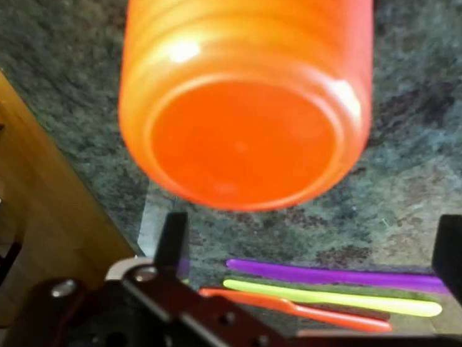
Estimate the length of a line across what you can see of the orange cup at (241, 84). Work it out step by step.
Real size ≈ 5.5 cm
Edge pixels: (120, 84), (372, 84)
Apparent size = 372 − 120 = 252 px
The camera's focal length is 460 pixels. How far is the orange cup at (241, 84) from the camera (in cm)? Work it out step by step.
Depth = focal length × real size ÷ apparent size = 460 × 5.5 ÷ 252 = 10.0 cm
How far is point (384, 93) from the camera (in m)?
0.197
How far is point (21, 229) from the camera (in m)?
2.278
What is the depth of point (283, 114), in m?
0.094
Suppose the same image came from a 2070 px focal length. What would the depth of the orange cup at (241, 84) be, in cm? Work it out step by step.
Depth = focal length × real size ÷ apparent size = 2070 × 5.5 ÷ 252 = 45.2 cm
